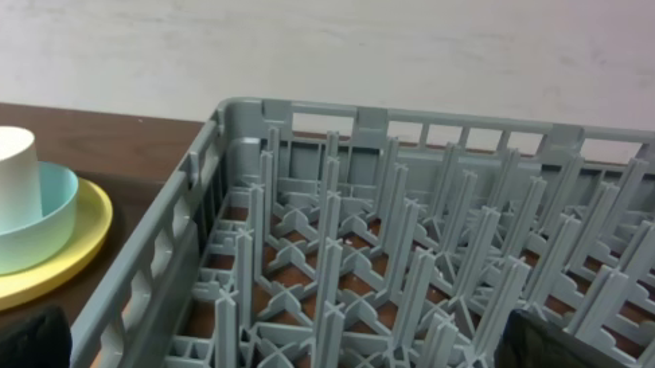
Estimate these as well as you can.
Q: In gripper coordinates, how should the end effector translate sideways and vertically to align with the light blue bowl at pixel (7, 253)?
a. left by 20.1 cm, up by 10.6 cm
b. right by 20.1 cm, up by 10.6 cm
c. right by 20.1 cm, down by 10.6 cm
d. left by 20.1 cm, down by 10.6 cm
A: d
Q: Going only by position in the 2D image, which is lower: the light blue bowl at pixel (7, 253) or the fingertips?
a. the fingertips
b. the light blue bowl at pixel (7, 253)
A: a
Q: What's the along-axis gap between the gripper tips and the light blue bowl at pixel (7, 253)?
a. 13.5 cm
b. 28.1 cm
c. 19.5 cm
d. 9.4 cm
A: c
